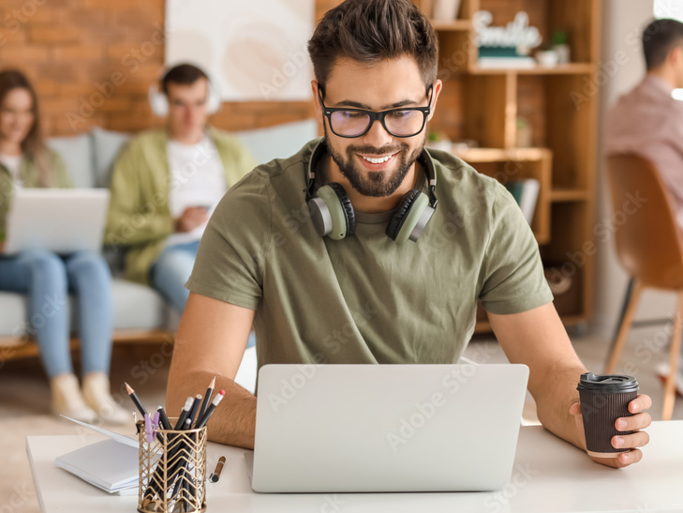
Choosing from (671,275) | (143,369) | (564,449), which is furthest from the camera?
(143,369)

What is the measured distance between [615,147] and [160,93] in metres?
1.78

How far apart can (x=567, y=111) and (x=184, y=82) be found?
1916 millimetres

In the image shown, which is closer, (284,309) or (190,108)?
(284,309)

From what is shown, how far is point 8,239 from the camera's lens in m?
3.64

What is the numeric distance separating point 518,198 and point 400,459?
3415mm

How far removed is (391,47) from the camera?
5.29 ft

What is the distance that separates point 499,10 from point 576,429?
374cm

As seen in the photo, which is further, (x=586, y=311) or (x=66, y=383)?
(x=586, y=311)

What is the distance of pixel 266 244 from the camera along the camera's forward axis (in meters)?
1.68

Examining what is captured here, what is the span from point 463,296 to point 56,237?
2.30m

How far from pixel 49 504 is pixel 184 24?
11.4 ft

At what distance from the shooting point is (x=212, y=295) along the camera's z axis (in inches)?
64.6

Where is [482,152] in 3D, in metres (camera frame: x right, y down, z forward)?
(0.63, -0.47, 4.66)

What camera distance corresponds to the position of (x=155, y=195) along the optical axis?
4042mm

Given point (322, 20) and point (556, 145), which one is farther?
point (556, 145)

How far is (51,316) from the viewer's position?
3.60 m

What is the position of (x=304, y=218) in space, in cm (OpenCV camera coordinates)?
(-6, -6, 170)

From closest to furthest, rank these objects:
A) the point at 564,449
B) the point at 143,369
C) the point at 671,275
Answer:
the point at 564,449, the point at 671,275, the point at 143,369

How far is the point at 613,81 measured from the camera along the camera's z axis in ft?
15.7

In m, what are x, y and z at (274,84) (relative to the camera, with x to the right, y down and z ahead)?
(-0.29, -0.76, 4.58)

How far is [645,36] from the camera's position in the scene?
3816 mm

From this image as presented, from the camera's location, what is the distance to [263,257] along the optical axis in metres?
1.67
